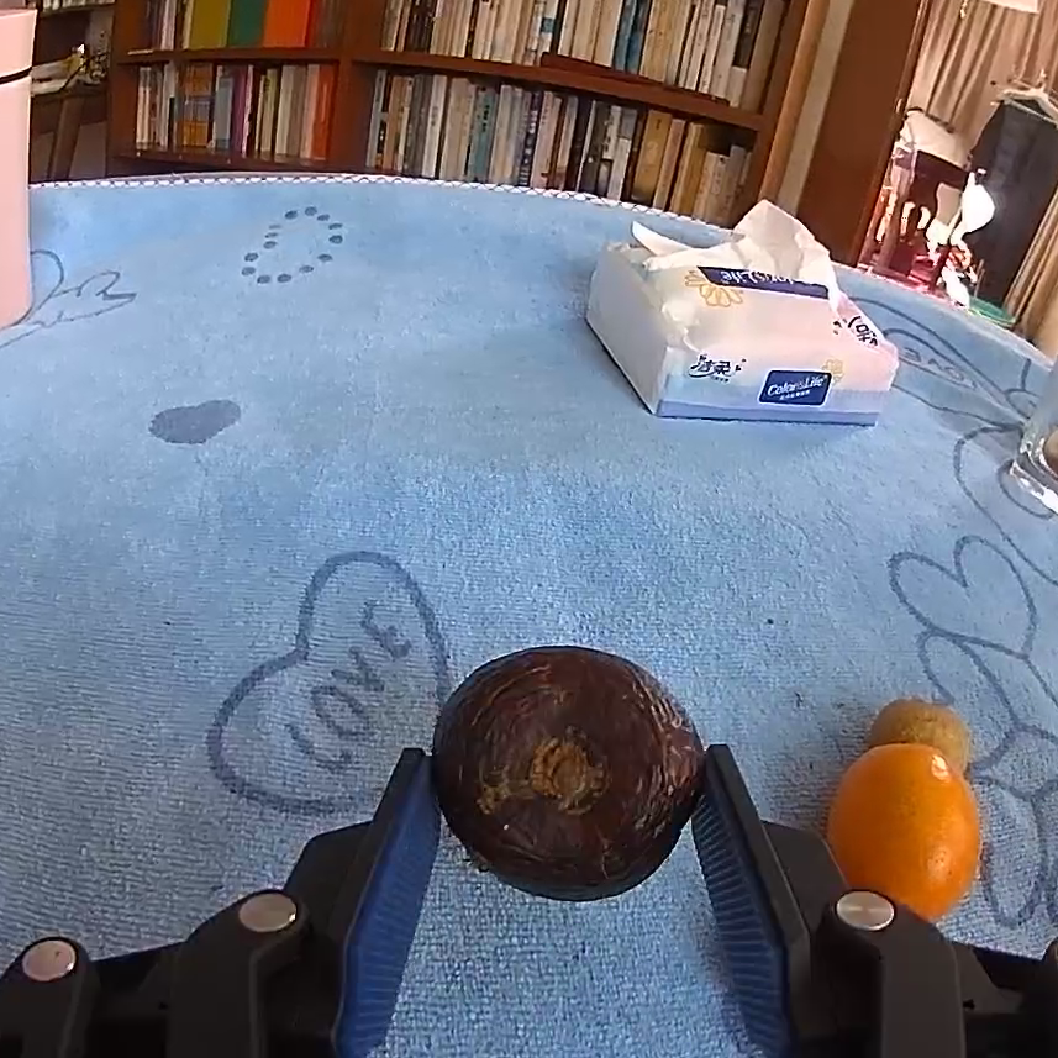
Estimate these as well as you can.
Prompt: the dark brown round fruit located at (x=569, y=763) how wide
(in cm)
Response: 4.0 centimetres

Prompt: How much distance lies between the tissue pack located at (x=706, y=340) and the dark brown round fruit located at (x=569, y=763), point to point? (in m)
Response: 0.221 metres

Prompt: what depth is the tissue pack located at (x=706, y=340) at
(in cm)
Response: 28.5 centimetres

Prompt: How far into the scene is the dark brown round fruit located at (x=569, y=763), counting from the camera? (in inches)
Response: 4.2 inches

